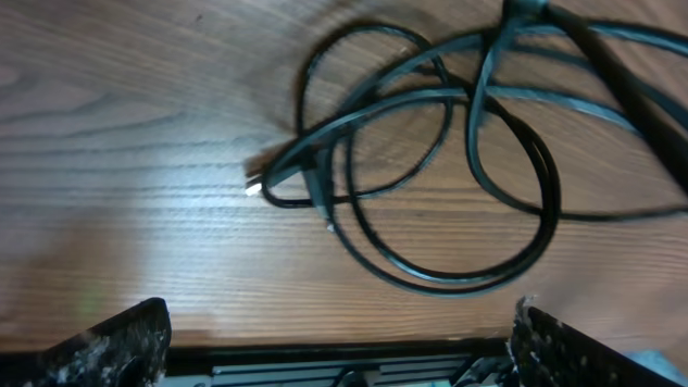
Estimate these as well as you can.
[request] What's the depth of the spot at pixel <491, 159> in this frame?
[reply] 26.9 cm.
[request] Camera-to-spot at pixel <676, 99> range?
[reply] 29.0 cm.
[request] What distance is the spot at pixel <534, 102> from the camera at?
[reply] 24.8 cm.
[request] What margin of depth does the spot at pixel <517, 272> have over the spot at pixel <272, 270>?
[reply] 10.8 cm.
[request] Estimate the camera's range to the spot at pixel <112, 372>.
[reply] 7.4 cm.
